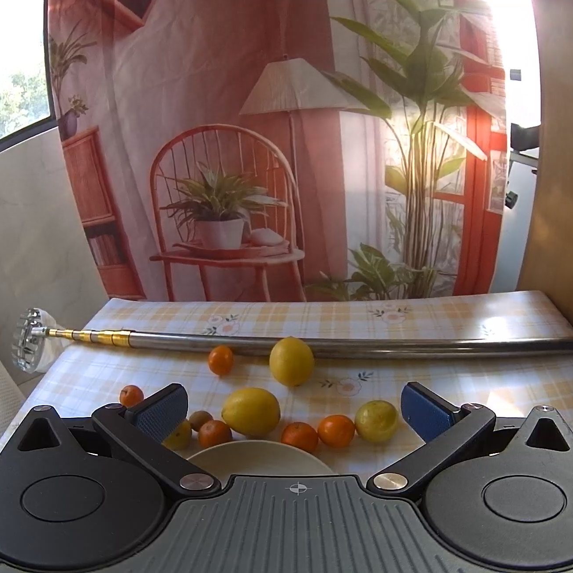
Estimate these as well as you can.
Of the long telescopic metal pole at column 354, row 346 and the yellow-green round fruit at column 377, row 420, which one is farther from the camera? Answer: The long telescopic metal pole is deeper.
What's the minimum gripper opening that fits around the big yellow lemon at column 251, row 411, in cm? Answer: roughly 6.2 cm
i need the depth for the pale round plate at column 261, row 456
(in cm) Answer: The depth is 31.1 cm.
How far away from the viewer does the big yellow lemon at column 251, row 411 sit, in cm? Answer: 32.9 cm.
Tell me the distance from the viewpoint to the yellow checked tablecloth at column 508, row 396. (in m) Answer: It's about 0.340 m away.
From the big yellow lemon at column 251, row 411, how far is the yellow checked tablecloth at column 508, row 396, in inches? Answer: Looks like 12.3 in.
